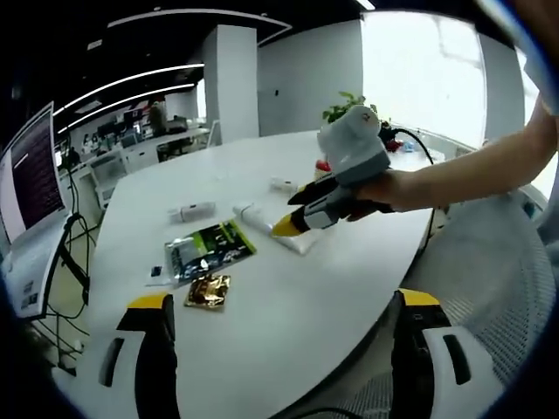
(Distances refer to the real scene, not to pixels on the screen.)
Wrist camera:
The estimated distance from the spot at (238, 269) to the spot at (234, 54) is 3197 millimetres.
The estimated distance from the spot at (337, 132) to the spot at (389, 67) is 2622 millimetres.
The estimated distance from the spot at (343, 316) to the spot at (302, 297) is 64 millimetres.
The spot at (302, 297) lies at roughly 236 millimetres from the camera.
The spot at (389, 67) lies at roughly 1568 millimetres from the camera.
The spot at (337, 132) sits 170 millimetres from the camera.
